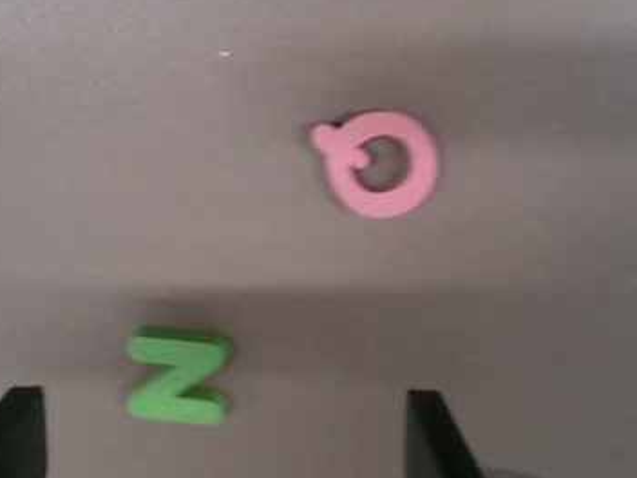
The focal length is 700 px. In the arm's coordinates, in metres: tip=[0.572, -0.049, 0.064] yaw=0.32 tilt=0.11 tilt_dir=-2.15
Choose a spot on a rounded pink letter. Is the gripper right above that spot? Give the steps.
Rounded pink letter: at (341, 143)
Going straight down, the gripper lands at: (254, 325)
Gap right in the picture ≈ 0.028 m
Gap up in the picture ≈ 0.062 m
Picture right, in the arm's axes = (cos(yaw), sin(yaw)) = (cos(0.32), sin(0.32)) = (0.949, 0.315)
Picture up, in the arm's axes = (-sin(yaw), cos(yaw)) = (-0.315, 0.949)
Move = gap right * picture right + gap up * picture up = 0.028 * (0.949, 0.315) + 0.062 * (-0.315, 0.949) = (0.007, 0.068) m
New position = tip + move = (0.572, -0.049) + (0.007, 0.068) = (0.579, 0.019) m
Distance to move = sqrt(0.007^2 + 0.068^2) = 0.068 m
Lined up (within 0.02 m)? 0.068 >= 0.02, so no
